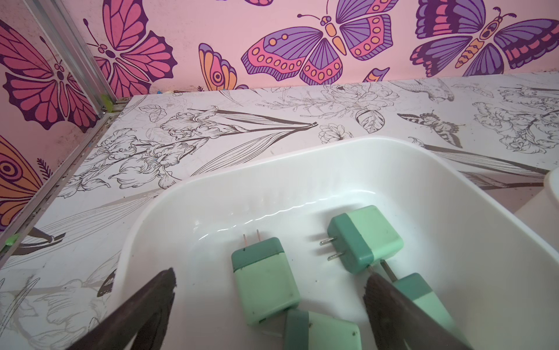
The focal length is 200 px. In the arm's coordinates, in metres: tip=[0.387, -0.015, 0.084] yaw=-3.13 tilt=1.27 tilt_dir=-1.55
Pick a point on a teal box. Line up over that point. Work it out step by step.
Teal box: pixel (266, 287)
Where the gripper would land: (272, 311)
Gap right in the picture ≈ -0.003 m
Gap up in the picture ≈ 0.013 m
Picture right, in the arm's axes = (cos(yaw), sin(yaw)) = (cos(-3.13), sin(-3.13)) = (-1.000, -0.012)
Picture up, in the arm's axes = (-sin(yaw), cos(yaw)) = (0.012, -1.000)
Move = gap right · picture right + gap up · picture up = -0.003 · (-1.000, -0.012) + 0.013 · (0.012, -1.000) = (0.003, -0.013) m
New position = tip + move = (0.387, -0.015) + (0.003, -0.013) = (0.390, -0.028) m
Length of the move = √(0.003² + (-0.013)²) = 0.013 m
Lined up to begin with (within 0.02 m)? 0.013 < 0.02, so yes
